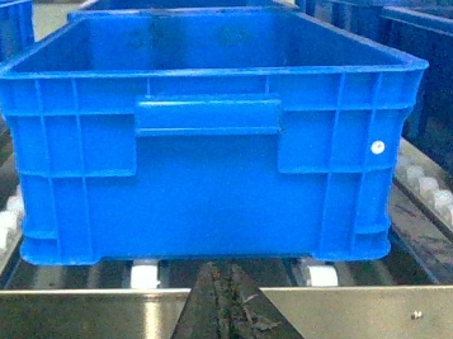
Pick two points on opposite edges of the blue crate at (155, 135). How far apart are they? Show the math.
True size ≈ 29.0 cm
Edges: (13, 138), (399, 132)
Size in the image = sqrt((399 - 13)^2 + (138 - 132)^2) = 386 px
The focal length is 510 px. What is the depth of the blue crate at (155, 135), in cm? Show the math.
Distance from the camera = focal length * true size / size in the image = 510 * 29.0 / 386 = 38.3 cm
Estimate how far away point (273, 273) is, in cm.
44.5
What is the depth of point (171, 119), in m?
0.355
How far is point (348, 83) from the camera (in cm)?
35.6
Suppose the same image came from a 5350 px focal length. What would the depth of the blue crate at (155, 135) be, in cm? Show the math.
Distance from the camera = focal length * true size / size in the image = 5350 * 29.0 / 386 = 401.9 cm
